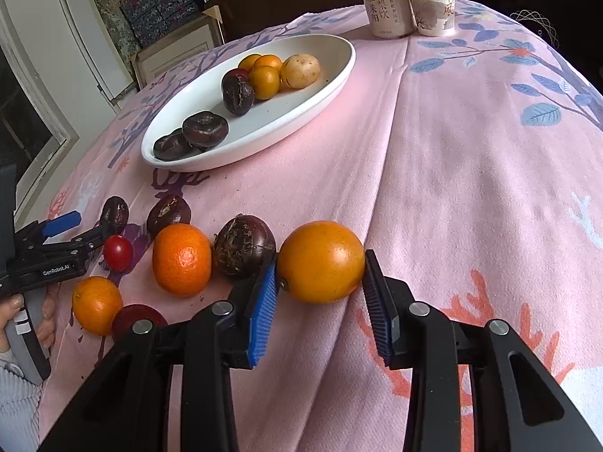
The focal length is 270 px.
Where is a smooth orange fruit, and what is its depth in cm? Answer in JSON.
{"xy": [320, 261], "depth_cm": 10.4}
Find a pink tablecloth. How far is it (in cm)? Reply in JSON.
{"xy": [475, 175], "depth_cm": 14.5}
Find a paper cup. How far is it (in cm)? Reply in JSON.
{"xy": [433, 4], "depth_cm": 26.2}
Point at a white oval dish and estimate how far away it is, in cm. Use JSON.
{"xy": [303, 117], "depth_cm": 20.1}
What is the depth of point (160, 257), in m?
0.134
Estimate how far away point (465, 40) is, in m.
0.261
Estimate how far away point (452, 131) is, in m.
0.175
